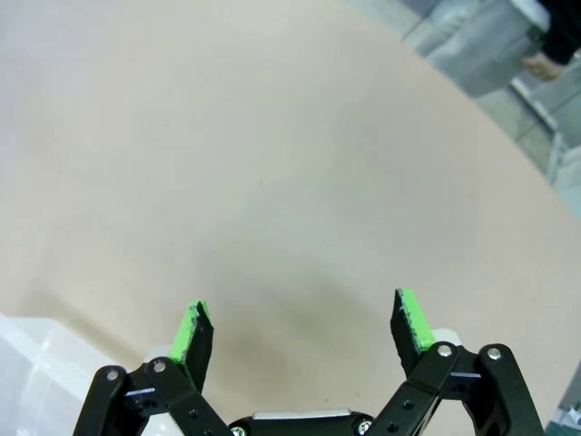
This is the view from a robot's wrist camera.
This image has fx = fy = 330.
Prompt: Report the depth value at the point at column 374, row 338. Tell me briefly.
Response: About 26.6 centimetres from the camera.

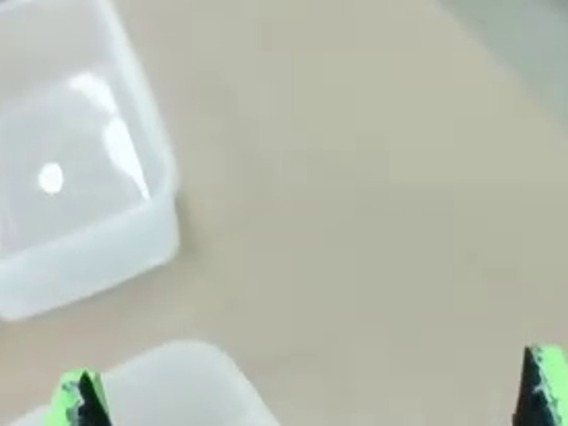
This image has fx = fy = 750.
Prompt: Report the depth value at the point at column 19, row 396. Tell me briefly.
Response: About 51.2 centimetres from the camera.

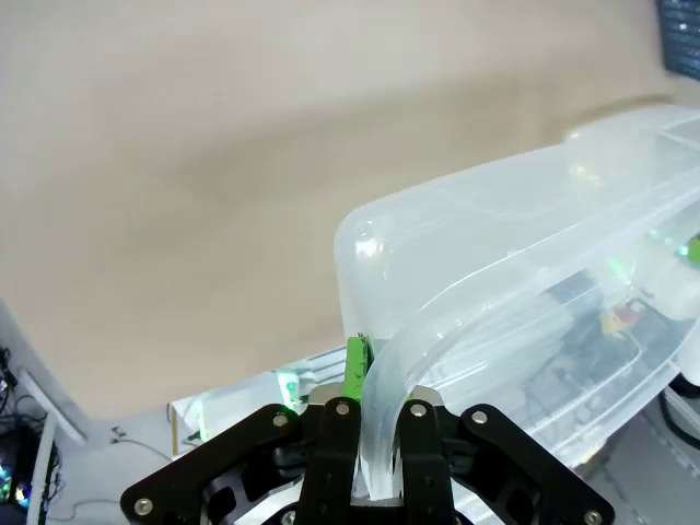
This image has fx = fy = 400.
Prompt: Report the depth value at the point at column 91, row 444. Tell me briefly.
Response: About 147.1 centimetres from the camera.

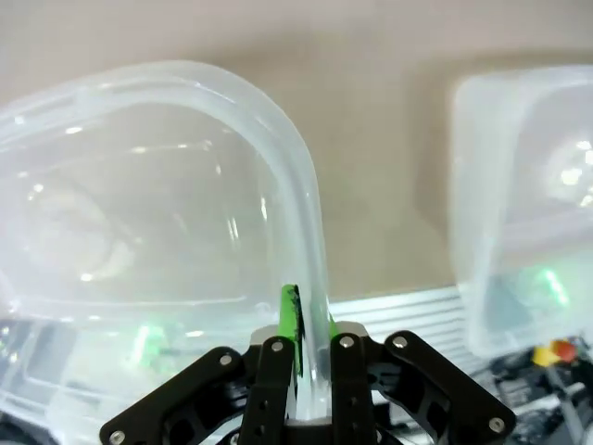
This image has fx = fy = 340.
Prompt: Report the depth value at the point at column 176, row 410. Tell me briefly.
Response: About 8.0 centimetres from the camera.

